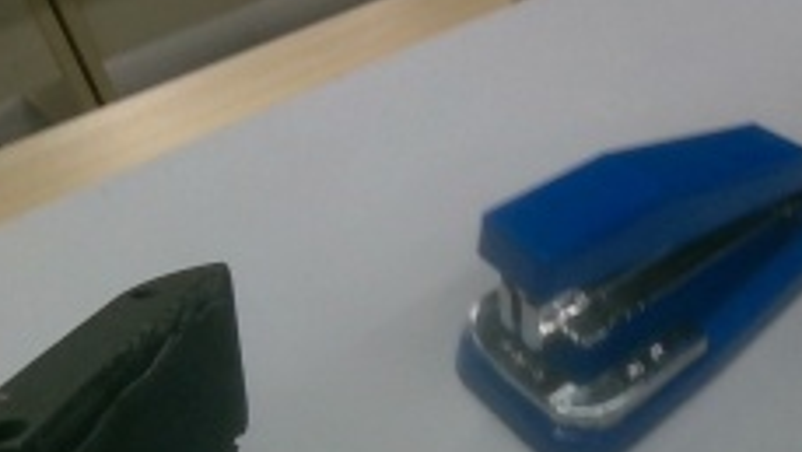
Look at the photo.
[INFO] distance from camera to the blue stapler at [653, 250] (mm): 187
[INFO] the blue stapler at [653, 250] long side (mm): 113
